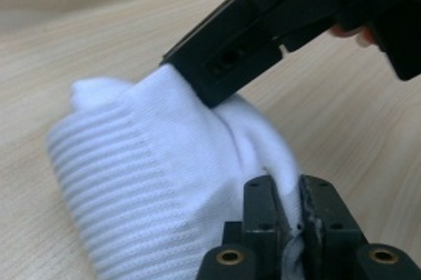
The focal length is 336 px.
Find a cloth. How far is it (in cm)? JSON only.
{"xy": [141, 187], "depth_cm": 8.3}
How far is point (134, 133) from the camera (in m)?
0.09
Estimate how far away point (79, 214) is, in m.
0.08
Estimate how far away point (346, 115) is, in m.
0.20
